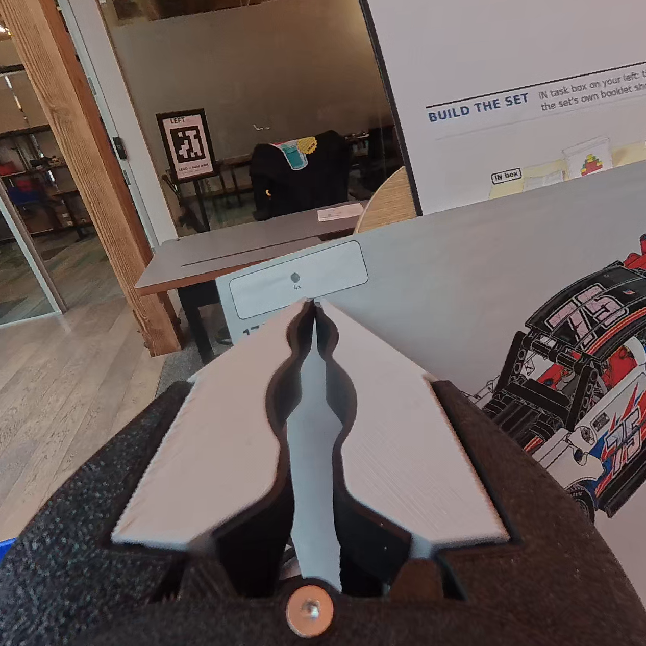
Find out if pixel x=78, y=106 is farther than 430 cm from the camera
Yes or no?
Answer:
no
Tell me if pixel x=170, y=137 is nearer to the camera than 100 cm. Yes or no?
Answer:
no
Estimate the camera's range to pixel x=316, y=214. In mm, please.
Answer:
around 2019 mm
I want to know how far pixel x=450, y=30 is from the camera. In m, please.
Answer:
around 0.183 m
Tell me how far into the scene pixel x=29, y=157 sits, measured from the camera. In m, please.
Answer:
around 3.362 m
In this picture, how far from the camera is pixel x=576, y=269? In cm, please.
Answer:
around 16.9 cm
